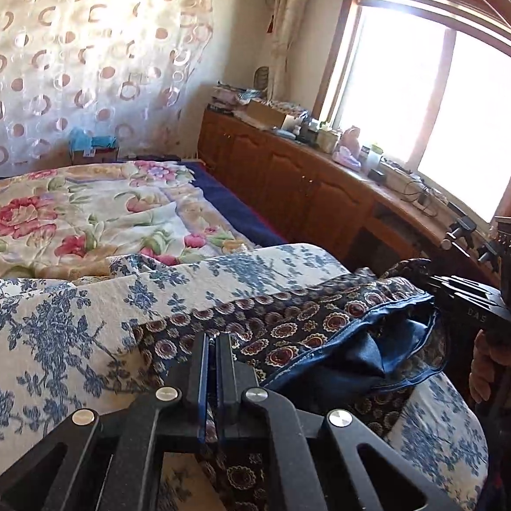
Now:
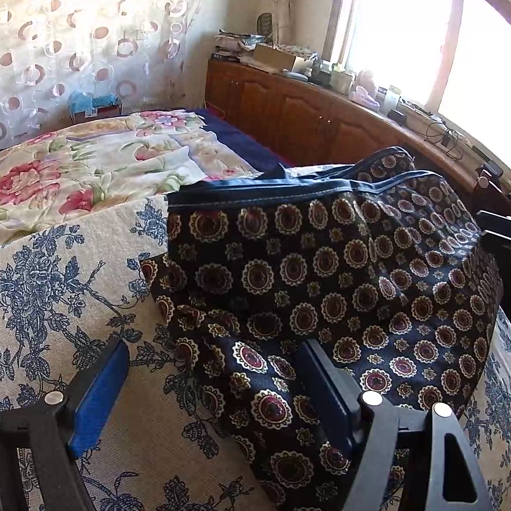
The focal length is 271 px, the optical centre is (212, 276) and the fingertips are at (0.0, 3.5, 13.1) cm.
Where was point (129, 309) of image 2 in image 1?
[122, 357]
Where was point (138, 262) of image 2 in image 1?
[130, 325]
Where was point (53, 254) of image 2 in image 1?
[68, 311]
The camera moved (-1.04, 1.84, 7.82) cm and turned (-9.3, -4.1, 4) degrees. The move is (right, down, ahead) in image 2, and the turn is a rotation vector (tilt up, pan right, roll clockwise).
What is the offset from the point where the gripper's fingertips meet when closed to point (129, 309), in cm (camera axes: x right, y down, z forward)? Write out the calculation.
Match in image 1: (122, 357)
Lens distortion: too large to triangulate
Depth ~ 14.1 cm
Right of the camera ~ -4.5 cm
Down from the camera ~ 1.8 cm
From the fingertips = (right, down, depth) - fingertips = (-4.5, 1.8, 14.1) - (0.0, 3.5, 13.1) = (-4.5, -1.7, 1.0) cm
Between the fingers? maybe
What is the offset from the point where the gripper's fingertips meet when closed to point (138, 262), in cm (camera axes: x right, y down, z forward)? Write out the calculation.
Match in image 1: (130, 325)
Lens distortion: too large to triangulate
Depth ~ 16.3 cm
Right of the camera ~ -4.6 cm
Down from the camera ~ -0.9 cm
From the fingertips = (right, down, depth) - fingertips = (-4.6, -0.9, 16.3) - (0.0, 3.5, 13.1) = (-4.6, -4.4, 3.2) cm
Between the fingers? no
